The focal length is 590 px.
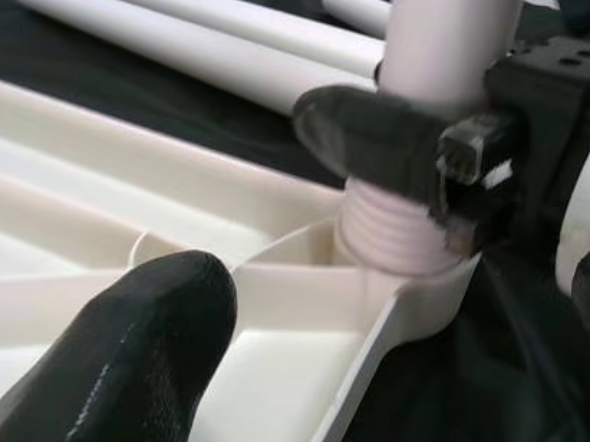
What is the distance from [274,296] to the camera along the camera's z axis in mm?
191

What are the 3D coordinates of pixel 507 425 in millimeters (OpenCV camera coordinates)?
(70, 68, 186)

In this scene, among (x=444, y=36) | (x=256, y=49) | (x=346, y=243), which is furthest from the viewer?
(x=256, y=49)

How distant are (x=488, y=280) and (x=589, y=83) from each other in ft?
0.412

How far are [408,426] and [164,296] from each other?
0.436ft

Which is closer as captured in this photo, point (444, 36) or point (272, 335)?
point (444, 36)

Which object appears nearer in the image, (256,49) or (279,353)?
(279,353)

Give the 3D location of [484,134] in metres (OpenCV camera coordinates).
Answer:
(0.043, -0.020, 0.130)

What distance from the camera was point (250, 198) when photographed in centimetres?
23.1

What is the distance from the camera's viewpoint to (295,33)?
312 mm

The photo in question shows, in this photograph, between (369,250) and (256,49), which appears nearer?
(369,250)

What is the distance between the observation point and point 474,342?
8.42 inches

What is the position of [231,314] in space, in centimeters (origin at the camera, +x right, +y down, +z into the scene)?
(-1.0, 1.6, 9.8)

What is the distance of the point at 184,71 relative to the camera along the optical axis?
0.333 m

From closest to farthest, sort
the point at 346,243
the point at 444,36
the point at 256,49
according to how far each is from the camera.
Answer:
1. the point at 444,36
2. the point at 346,243
3. the point at 256,49

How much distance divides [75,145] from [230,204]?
0.259 feet

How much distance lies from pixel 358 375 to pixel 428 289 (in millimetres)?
40

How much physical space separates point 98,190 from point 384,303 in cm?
13.2

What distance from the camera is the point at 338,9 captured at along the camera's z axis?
1.395 feet

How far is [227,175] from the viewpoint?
0.762ft

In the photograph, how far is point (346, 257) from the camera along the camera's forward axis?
0.646 feet

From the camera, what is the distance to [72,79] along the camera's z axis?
1.118 feet

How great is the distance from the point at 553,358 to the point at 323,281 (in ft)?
0.309
